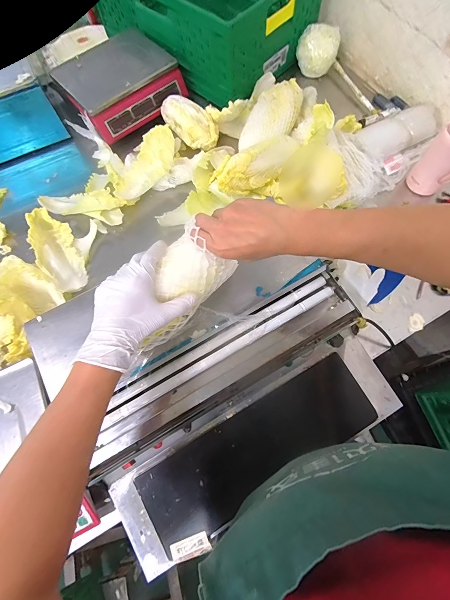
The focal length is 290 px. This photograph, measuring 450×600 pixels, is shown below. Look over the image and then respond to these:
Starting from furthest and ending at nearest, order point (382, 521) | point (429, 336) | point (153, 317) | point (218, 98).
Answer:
1. point (429, 336)
2. point (218, 98)
3. point (153, 317)
4. point (382, 521)

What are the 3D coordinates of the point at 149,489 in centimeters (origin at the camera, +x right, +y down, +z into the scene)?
(-11.3, 28.4, 43.2)

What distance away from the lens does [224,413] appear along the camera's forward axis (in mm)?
472

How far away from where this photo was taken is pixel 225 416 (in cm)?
47.0

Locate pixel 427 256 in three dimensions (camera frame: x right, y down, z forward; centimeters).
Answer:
(19.2, -4.1, 27.3)

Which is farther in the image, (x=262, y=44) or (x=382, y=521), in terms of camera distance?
(x=262, y=44)

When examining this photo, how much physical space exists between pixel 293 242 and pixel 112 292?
0.724 feet

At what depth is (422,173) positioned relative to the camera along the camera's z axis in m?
0.664

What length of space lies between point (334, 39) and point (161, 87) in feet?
1.612

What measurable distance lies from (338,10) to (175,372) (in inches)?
42.72

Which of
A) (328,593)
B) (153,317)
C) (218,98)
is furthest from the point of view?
(218,98)

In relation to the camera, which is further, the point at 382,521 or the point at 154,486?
the point at 154,486

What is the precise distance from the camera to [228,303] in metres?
0.475

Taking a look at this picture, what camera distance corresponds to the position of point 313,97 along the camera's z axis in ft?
2.677

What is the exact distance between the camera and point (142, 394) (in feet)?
1.419

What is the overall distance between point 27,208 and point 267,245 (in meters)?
0.758

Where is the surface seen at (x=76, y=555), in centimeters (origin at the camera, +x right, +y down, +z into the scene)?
(-58.0, 99.7, 112.3)

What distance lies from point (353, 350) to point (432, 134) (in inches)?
24.60

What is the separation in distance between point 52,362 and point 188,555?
1.148 ft

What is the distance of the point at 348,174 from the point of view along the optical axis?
0.649 m

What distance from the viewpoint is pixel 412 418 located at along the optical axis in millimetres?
780

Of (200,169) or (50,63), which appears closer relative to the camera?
(200,169)

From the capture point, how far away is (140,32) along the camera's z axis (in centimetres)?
83.1
